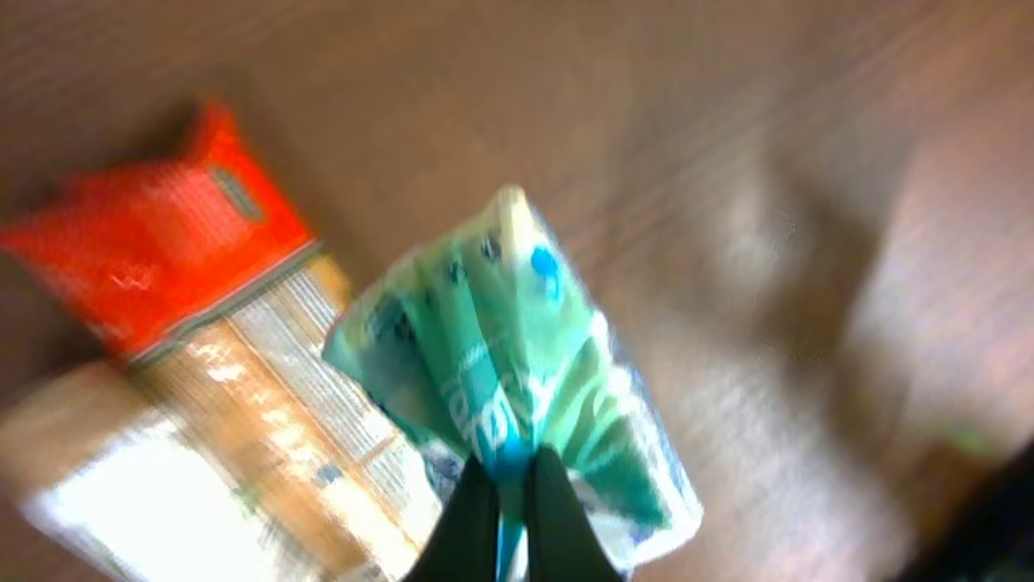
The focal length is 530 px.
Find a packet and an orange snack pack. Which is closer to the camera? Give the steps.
Packet: pixel (525, 364), depth ≈ 9.1 cm
Orange snack pack: pixel (154, 257), depth ≈ 18.6 cm
Comparison: 9.1 < 18.6
Closer to the camera: packet
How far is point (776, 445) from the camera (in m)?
0.324
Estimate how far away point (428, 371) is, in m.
0.095
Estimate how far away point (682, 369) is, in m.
0.298
